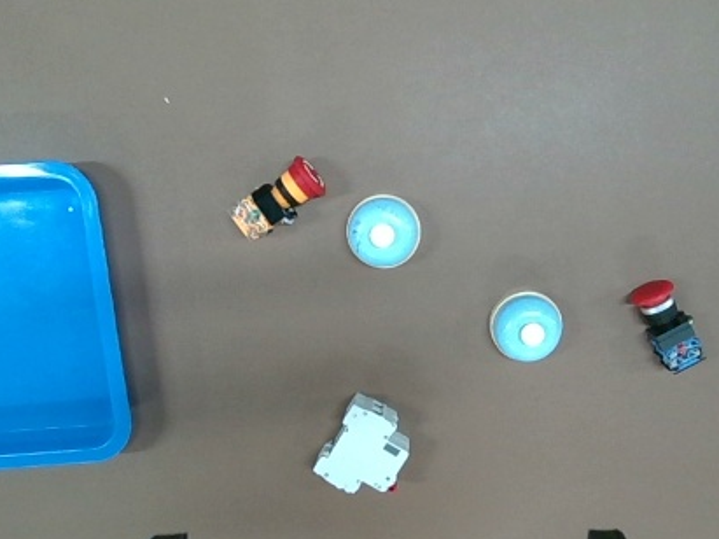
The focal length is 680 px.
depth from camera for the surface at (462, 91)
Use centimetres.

57.9 cm.

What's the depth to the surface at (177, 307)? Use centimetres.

62.8 cm.

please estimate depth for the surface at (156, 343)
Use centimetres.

63.5 cm.

